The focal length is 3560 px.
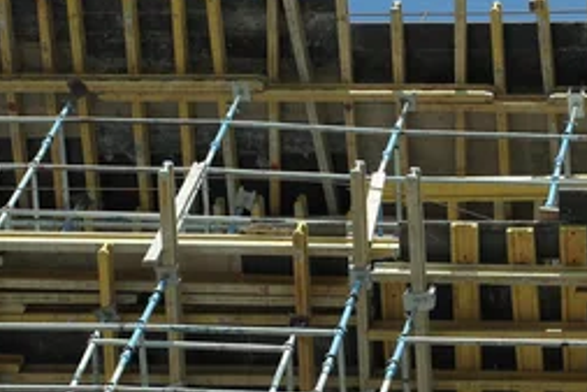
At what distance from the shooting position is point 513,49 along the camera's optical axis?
142 feet

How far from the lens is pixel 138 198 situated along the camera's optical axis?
1738 inches

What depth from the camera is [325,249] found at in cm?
3670

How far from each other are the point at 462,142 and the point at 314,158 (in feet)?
6.64

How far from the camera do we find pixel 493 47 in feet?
141

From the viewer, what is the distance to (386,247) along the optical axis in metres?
36.7

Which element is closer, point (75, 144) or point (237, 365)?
point (237, 365)

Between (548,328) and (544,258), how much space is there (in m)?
0.72

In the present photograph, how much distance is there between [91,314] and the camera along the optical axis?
3768 cm

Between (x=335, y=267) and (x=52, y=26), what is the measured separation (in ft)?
26.0

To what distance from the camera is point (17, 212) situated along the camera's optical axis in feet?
127

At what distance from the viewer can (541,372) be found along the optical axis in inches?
1435

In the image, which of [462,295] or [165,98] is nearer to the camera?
[462,295]

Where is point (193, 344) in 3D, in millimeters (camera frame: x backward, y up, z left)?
(-35476, -1478, 993)

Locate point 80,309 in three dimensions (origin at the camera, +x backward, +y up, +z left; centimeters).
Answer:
(-3775, -120, 226)

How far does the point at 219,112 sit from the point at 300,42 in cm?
136

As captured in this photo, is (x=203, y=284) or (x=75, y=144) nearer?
(x=203, y=284)

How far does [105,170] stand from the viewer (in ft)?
136

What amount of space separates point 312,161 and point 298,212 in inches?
37.4

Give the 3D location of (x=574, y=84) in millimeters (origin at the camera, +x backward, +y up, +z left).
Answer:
(-43009, 1348, -3393)

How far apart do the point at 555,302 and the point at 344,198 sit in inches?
322
